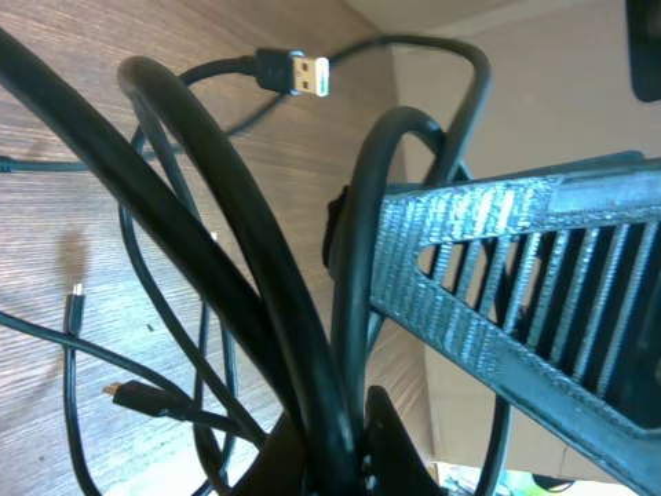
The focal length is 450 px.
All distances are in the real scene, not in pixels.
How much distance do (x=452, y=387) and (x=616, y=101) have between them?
0.543 meters

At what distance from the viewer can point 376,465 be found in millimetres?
63

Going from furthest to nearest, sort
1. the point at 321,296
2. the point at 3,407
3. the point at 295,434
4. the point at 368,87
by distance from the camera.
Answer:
the point at 368,87 > the point at 321,296 > the point at 3,407 > the point at 295,434

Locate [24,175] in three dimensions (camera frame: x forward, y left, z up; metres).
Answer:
(0.264, 0.180, 0.042)

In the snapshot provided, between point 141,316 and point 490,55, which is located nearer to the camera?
point 141,316

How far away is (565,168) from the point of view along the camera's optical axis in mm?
81

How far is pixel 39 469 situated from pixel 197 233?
0.897 ft

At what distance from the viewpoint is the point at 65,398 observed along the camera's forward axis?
0.273 m

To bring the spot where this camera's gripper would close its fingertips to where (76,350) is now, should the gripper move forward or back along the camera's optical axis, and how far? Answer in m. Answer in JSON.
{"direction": "forward", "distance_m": 0.188}

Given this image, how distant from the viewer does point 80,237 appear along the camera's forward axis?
290mm

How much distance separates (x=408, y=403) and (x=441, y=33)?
0.627m

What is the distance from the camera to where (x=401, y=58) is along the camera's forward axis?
79.3cm

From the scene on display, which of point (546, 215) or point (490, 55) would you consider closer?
point (546, 215)

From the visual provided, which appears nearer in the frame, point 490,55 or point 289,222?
point 289,222

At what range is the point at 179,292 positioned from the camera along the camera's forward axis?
0.356 meters

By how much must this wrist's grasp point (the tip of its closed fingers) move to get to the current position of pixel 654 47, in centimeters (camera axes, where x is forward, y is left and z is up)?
(2.4, -8.8, 8.9)

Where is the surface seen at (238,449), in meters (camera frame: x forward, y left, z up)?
(0.398, 0.081, -0.180)

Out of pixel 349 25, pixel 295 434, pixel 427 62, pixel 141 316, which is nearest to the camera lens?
pixel 295 434

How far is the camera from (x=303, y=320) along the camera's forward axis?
67mm

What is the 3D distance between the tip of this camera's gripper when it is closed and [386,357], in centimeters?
61.1

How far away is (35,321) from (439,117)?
0.681 metres

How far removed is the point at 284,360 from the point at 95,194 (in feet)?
0.925

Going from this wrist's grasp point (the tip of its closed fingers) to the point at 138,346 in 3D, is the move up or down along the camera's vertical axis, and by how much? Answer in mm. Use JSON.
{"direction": "down", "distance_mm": 36}

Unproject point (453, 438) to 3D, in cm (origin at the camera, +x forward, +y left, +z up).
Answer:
(82.8, -23.2, -35.8)

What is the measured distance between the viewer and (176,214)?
7.0 centimetres

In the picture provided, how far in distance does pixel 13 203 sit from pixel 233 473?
27.8 cm

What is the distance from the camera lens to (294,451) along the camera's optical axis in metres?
0.065
